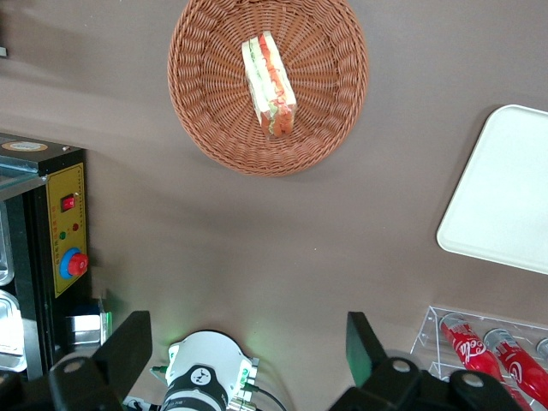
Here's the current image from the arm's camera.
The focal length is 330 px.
Suppose the fingertips of the gripper sit at the origin. Along the camera axes, x forward, y left, z up, where is the sandwich, in inches? 10.6, -0.1, 8.5
